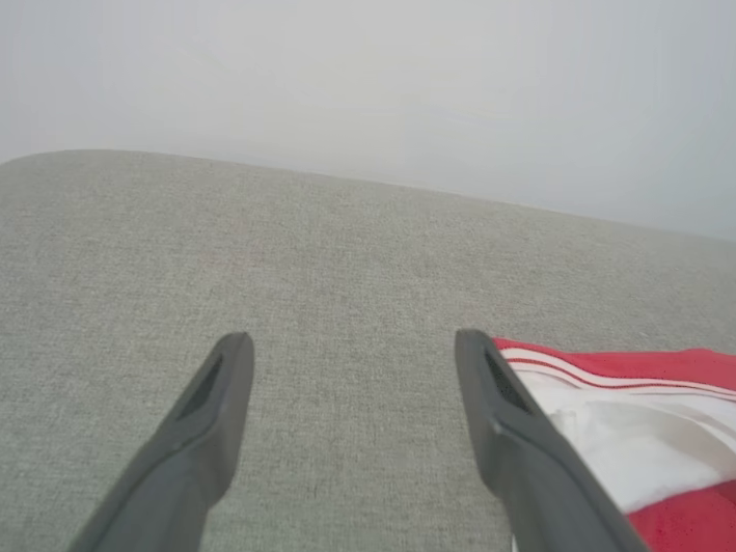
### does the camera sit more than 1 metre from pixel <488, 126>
No

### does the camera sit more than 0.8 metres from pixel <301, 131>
No

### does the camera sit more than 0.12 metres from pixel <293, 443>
Yes

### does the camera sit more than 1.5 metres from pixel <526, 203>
No

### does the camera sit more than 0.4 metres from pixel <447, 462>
No

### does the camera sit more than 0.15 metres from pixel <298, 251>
Yes

